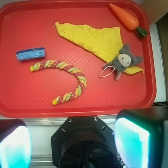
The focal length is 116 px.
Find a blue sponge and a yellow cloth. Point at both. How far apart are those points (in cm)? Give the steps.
Blue sponge: at (30, 54), depth ≈ 26.4 cm
Yellow cloth: at (97, 40), depth ≈ 28.4 cm
Difference in the image plane ≈ 16.3 cm
Depth difference = 28.4 - 26.4 = 2.0 cm
Distance = √(difference in the image plane² + depth difference²) = √(16.3² + 2.0²) = 16.4 cm
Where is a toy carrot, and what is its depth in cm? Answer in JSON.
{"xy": [127, 19], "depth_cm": 28.2}
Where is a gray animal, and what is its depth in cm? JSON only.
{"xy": [124, 62], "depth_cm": 24.8}
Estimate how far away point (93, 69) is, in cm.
28.9
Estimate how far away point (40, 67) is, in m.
0.276
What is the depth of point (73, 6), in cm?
29.8
